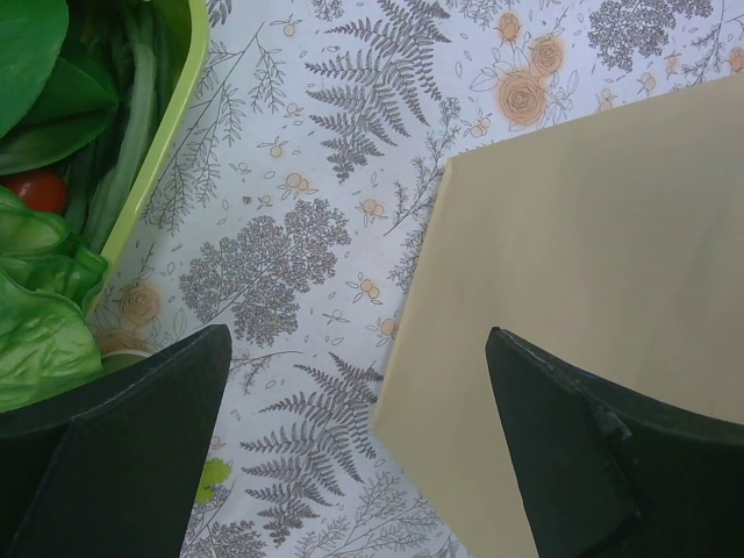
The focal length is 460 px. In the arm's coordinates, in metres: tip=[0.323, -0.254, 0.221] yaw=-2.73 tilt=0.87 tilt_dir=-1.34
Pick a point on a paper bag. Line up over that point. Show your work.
Paper bag: at (587, 235)
Going straight down, the gripper lands at: (307, 300)
Offset right in the picture ≈ 0.110 m
Offset up in the picture ≈ 0.038 m
Picture right, in the arm's axes = (cos(yaw), sin(yaw)) = (cos(-2.73), sin(-2.73)) = (-0.916, -0.400)
Picture up, in the arm's axes = (-sin(yaw), cos(yaw)) = (0.400, -0.916)
Move = offset right × picture right + offset up × picture up = 0.110 × (-0.916, -0.400) + 0.038 × (0.400, -0.916) = (-0.086, -0.079) m
Target = tip + move = (0.323, -0.254) + (-0.086, -0.079) = (0.237, -0.333) m
Length of the move = √((-0.086)² + (-0.079)²) = 0.117 m
Lined up before moving (within 0.02 m)? 0.117 ≥ 0.02, so no
